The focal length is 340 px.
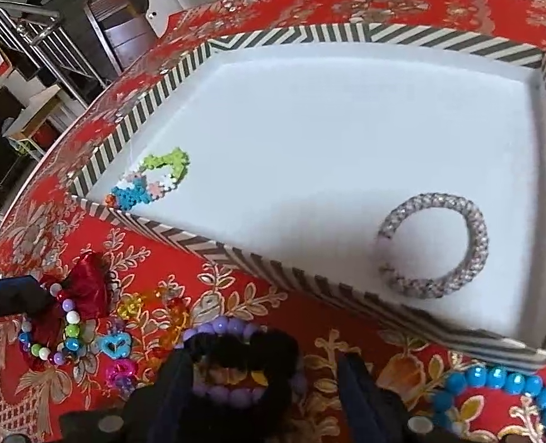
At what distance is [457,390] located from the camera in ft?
0.36

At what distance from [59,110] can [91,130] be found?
2.59m

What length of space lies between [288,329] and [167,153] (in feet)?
0.65

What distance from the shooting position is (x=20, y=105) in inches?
104.35

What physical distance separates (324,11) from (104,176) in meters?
0.35

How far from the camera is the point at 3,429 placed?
177 mm

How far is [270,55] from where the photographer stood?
0.32m

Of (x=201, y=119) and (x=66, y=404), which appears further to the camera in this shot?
(x=201, y=119)

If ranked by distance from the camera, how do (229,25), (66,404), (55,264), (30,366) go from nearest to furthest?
(66,404), (30,366), (55,264), (229,25)

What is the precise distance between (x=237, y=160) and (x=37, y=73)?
294.0 centimetres

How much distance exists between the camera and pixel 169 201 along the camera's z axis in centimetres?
24.6

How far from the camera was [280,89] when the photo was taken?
0.28 meters

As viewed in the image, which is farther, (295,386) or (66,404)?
(66,404)

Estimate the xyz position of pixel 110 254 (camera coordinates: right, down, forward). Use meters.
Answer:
(-0.125, 0.023, 0.241)

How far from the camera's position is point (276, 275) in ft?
0.51

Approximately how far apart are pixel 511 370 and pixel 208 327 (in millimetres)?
146

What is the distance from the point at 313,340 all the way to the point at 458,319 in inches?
2.70

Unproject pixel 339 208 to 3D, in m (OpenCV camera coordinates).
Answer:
(0.037, -0.008, 0.188)

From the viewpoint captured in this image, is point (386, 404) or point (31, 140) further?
point (31, 140)

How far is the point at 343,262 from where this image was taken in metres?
0.17

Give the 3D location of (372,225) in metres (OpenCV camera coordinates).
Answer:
(0.052, 0.001, 0.175)

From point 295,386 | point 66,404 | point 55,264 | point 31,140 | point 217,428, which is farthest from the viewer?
point 31,140

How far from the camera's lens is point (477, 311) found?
12.9cm
